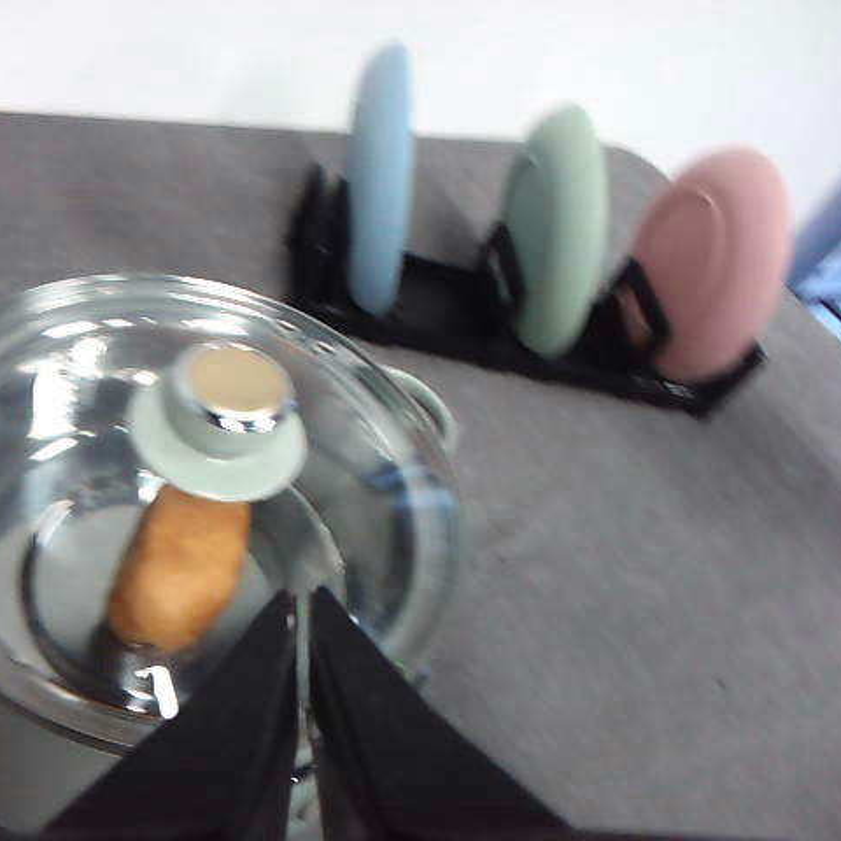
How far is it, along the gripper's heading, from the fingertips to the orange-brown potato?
Around 20 centimeters to go.
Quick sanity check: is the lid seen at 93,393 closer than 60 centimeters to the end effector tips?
yes
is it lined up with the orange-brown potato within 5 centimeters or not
no
